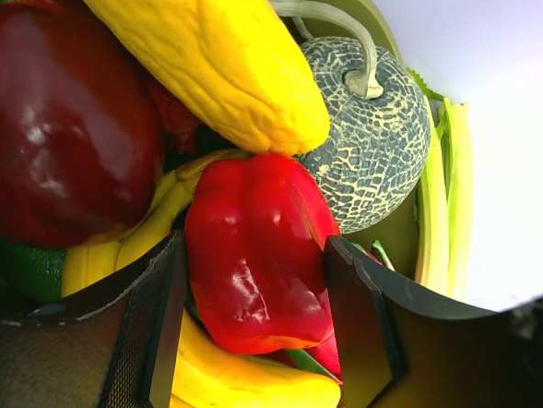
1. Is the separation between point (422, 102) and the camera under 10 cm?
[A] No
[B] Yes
[A] No
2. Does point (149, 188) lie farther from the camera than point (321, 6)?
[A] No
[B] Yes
[A] No
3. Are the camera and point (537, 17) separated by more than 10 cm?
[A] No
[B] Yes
[B] Yes
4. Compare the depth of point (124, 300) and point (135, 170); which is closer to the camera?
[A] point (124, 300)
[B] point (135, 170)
[A] point (124, 300)
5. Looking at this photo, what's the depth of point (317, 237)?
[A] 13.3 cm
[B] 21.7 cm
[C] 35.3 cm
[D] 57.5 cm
[A] 13.3 cm
